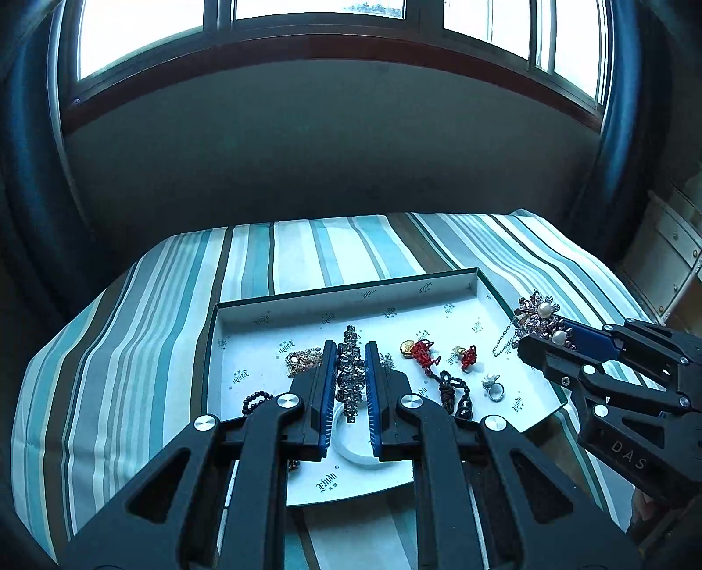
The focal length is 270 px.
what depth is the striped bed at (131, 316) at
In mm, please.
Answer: Approximately 312 mm.
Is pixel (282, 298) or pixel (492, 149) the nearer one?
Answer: Pixel (282, 298).
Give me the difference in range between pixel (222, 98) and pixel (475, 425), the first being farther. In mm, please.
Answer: Approximately 401 mm.
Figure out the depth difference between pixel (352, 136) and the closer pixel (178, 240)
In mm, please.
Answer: Approximately 164 mm.
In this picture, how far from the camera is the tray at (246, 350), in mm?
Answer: Approximately 271 mm.
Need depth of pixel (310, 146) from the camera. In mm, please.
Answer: Approximately 615 mm.
